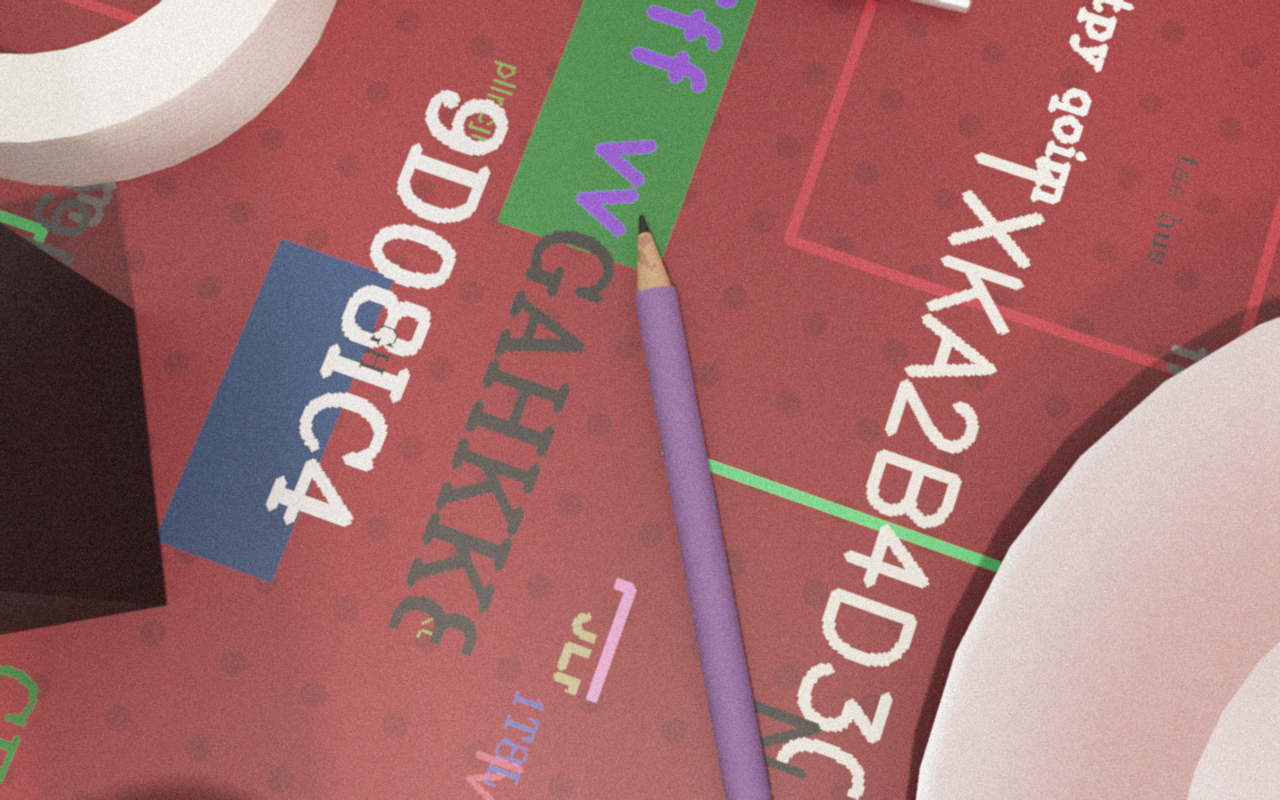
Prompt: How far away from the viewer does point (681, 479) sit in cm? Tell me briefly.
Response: From where the picture was taken, point (681, 479) is about 25.2 cm away.

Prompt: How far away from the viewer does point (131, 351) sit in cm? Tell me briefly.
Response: From where the picture was taken, point (131, 351) is about 26.2 cm away.

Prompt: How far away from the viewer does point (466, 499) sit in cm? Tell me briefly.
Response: From where the picture was taken, point (466, 499) is about 26.0 cm away.

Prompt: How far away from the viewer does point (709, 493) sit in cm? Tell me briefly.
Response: From where the picture was taken, point (709, 493) is about 25.2 cm away.

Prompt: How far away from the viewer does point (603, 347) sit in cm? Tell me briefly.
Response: From where the picture was taken, point (603, 347) is about 26.5 cm away.

